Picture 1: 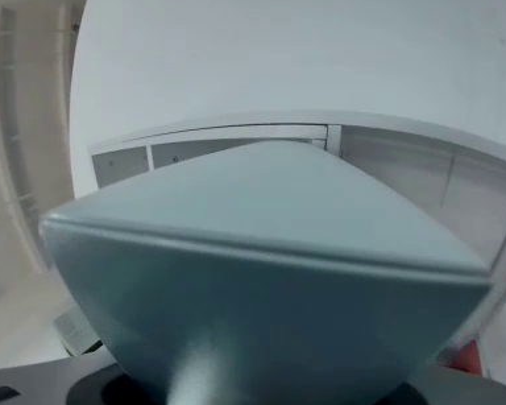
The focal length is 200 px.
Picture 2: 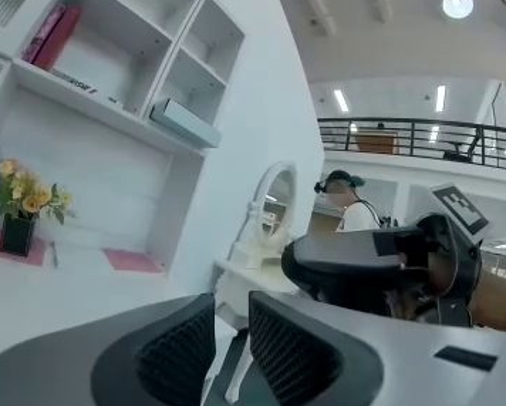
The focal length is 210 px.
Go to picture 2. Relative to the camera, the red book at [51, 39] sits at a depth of 0.367 metres.
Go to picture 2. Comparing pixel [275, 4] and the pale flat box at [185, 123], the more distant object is pixel [275, 4].
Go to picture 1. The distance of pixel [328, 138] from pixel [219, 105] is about 0.403 metres.
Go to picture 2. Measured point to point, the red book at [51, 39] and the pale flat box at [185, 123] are 0.507 metres apart.
